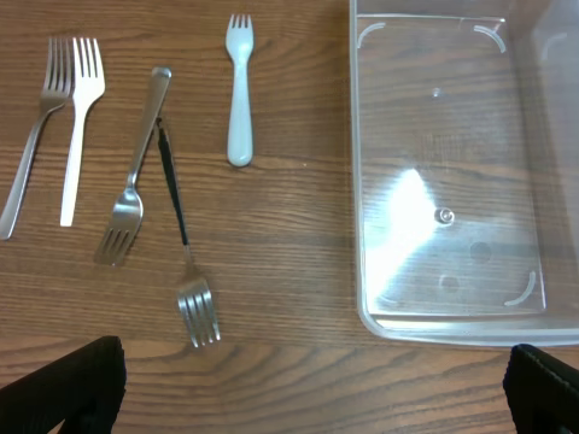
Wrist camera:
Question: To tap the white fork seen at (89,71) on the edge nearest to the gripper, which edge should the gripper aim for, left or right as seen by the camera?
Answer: Right

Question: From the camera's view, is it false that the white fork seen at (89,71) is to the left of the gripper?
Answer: No

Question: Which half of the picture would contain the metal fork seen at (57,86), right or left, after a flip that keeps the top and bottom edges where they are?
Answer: Right

